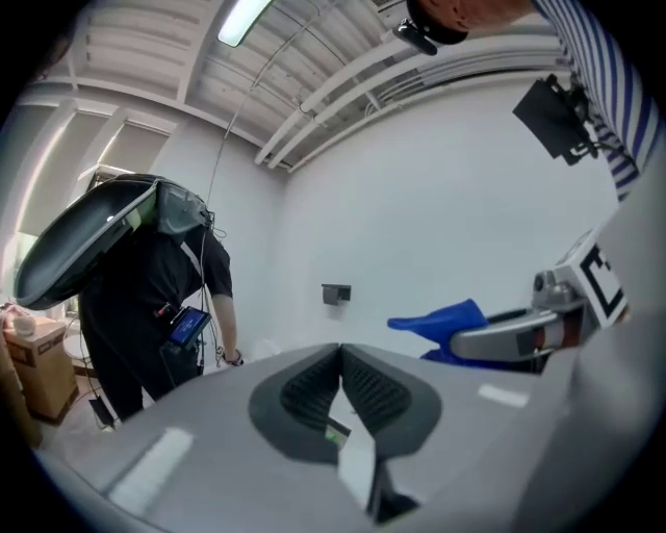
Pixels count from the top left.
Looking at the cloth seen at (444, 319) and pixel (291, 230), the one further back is pixel (291, 230).
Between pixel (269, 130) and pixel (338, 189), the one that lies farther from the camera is pixel (269, 130).
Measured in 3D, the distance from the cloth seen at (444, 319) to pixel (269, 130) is 236 centimeters.
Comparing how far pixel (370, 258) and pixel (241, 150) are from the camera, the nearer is pixel (370, 258).
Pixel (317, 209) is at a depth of 138 centimeters.
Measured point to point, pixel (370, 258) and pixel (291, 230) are 98 centimeters apart.
